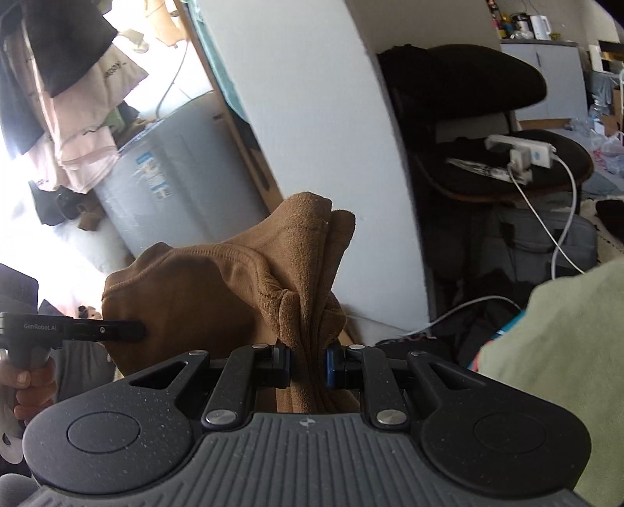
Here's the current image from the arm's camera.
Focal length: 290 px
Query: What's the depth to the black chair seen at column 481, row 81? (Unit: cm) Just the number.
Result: 67.0
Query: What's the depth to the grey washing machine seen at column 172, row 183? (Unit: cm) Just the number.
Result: 72.4
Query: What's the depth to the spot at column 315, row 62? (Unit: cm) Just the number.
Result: 37.9
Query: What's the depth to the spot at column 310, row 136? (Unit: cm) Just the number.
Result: 46.9
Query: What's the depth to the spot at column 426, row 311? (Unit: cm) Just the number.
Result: 65.7
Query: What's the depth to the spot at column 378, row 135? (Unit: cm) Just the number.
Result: 43.6
